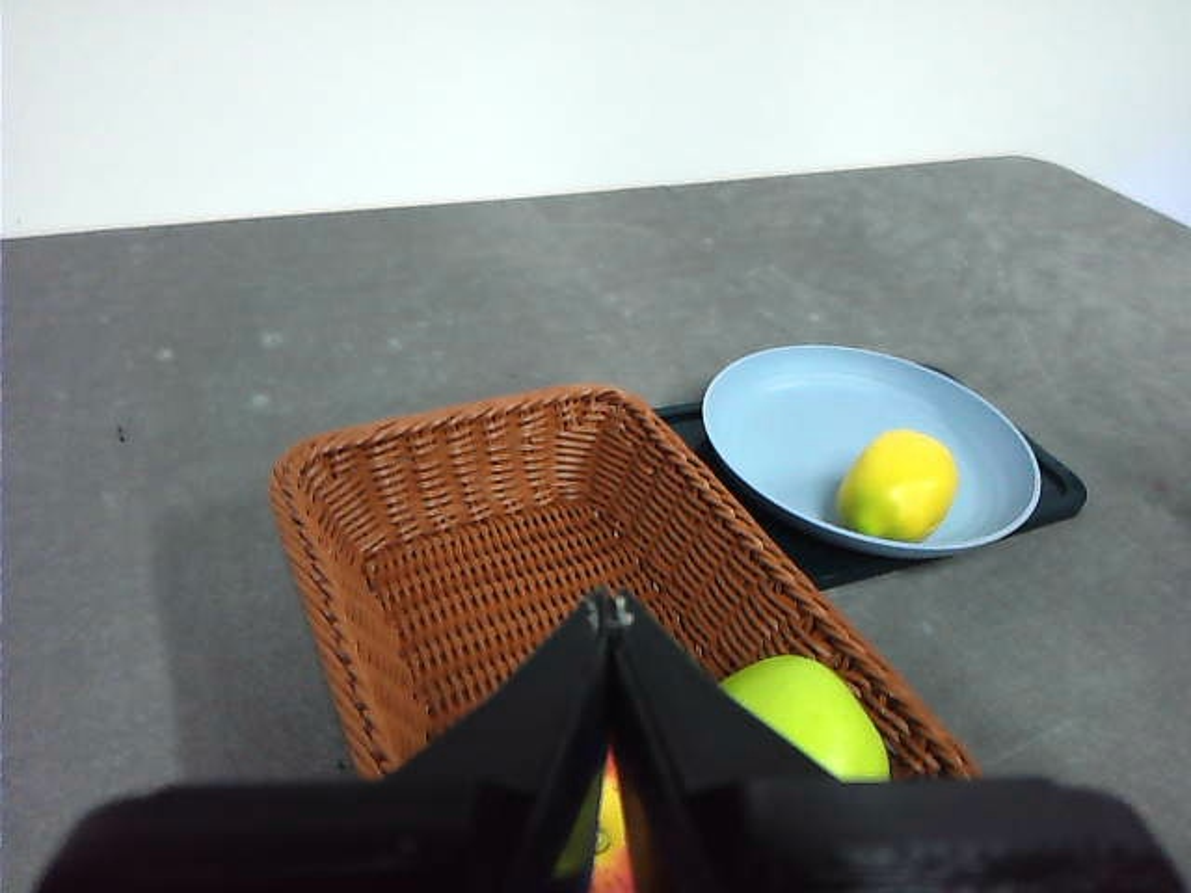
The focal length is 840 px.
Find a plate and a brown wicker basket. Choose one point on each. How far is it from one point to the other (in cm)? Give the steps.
Plate: at (791, 413), depth ≈ 56.8 cm
Brown wicker basket: at (449, 531), depth ≈ 44.0 cm
Gap across the image ≈ 21.6 cm
Depth gap = 56.8 - 44.0 = 12.8 cm
Straight-line distance = √(gap across the image² + depth gap²) = √(21.6² + 12.8²) = 25.1 cm
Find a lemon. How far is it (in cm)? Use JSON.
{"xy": [896, 493], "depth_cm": 44.0}
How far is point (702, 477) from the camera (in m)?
0.415
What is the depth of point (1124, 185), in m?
1.200
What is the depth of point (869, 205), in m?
0.892
